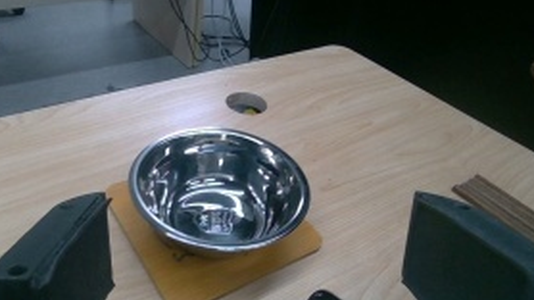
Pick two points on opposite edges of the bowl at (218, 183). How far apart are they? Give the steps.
Physical span ~ 13.0 cm
Edges: (131, 192), (308, 192)
Span in the image = 308 - 131 = 177 px
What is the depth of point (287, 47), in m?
1.538
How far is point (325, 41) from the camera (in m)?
1.656
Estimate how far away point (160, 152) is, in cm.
33.7
